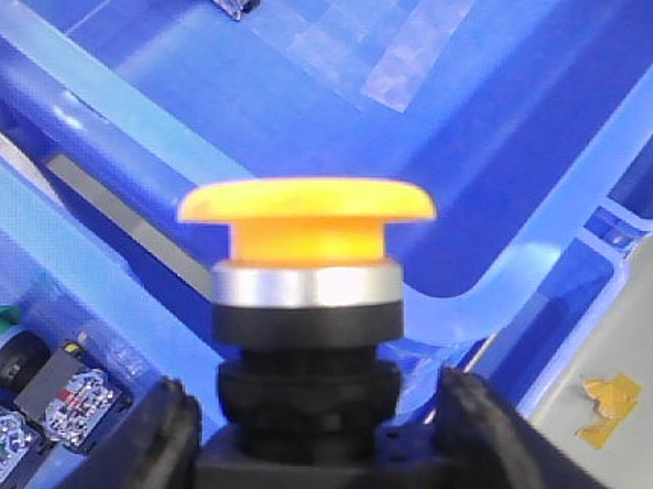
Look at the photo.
which is nearer, point x=151, y=319 or point x=562, y=418
Answer: point x=151, y=319
Which one is closer up, point x=290, y=312 or point x=632, y=230?
Answer: point x=290, y=312
Tell me the distance between the camera and point x=55, y=334. (in cm)
Answer: 35.9
How much distance separates the camera from point x=278, y=152? (in cm)
Answer: 44.0
distance from camera to point x=471, y=245? (in cm)
Answer: 41.7
Report the point-to-point distance between point x=278, y=152 and point x=290, y=312. (in cm)
Answer: 34.3
